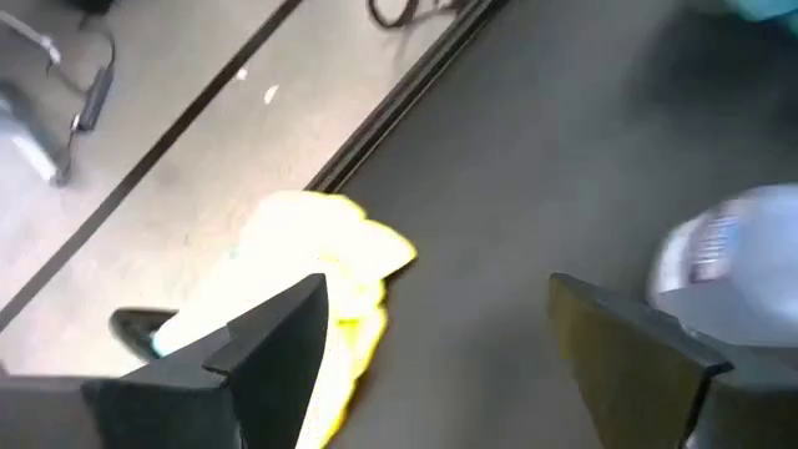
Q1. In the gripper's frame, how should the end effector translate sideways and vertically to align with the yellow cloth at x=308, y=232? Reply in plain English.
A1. The in-plane displacement from the gripper axis to the yellow cloth at x=308, y=232 amounts to 94 millimeters to the left and 70 millimeters down.

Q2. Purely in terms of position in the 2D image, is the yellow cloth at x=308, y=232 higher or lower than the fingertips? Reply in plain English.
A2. In the 2D image, the yellow cloth at x=308, y=232 appears higher than the fingertips.

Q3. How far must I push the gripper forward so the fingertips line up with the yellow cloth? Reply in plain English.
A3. Ignoring sideways offset, the yellow cloth is ahead of the fingertips along the tool axis by 238 millimeters.

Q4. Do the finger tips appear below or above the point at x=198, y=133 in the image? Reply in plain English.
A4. The finger tips appear below the point at x=198, y=133 in the image.

